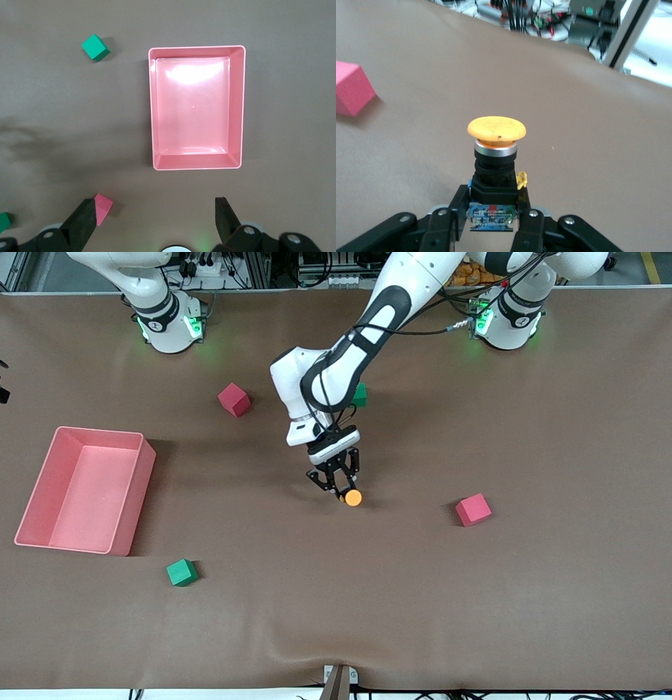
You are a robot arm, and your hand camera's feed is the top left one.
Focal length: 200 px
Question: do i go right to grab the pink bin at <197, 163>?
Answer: yep

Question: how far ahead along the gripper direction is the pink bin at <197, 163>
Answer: The pink bin at <197, 163>: 0.41 meters.

